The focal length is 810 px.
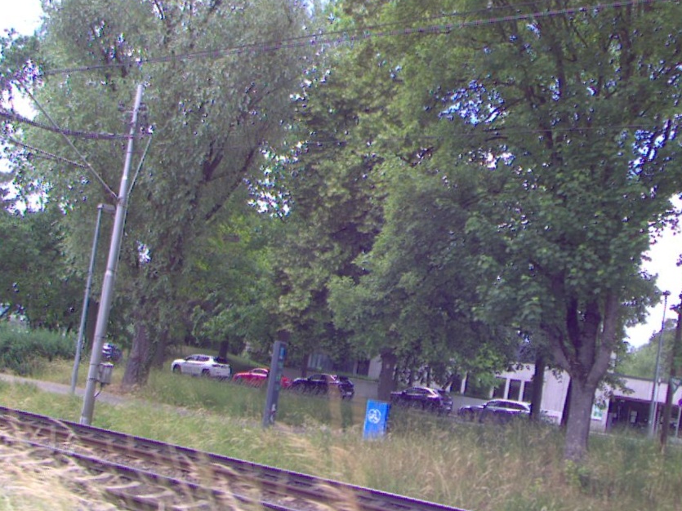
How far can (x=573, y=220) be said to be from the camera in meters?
16.4

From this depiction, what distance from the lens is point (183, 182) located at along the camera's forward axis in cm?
2835

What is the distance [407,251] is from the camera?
69.7ft

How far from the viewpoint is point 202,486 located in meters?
11.8

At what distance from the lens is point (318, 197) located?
26802 mm

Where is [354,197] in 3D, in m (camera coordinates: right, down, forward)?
(0.45, -1.66, 25.18)

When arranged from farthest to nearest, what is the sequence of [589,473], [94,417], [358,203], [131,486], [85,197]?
1. [85,197]
2. [358,203]
3. [94,417]
4. [589,473]
5. [131,486]

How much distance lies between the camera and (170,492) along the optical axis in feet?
35.3

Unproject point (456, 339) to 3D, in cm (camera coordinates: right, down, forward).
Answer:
(342, 236, 2354)

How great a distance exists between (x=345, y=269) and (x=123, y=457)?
1180 centimetres

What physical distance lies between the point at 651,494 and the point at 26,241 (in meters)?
31.8

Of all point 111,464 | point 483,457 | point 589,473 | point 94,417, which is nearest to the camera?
point 111,464

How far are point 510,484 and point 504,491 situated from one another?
0.46 m

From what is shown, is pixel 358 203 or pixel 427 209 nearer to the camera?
pixel 427 209

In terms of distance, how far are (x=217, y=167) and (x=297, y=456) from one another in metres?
13.4

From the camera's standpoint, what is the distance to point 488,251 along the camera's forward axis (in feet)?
60.2

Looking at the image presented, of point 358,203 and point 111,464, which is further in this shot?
point 358,203

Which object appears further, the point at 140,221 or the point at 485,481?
the point at 140,221

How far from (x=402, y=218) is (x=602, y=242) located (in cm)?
629

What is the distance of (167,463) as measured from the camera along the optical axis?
13.7m

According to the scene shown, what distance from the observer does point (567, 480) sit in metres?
16.3

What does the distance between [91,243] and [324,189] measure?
10.0 meters

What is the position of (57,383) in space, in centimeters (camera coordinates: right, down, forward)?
(-1084, 478, 3152)
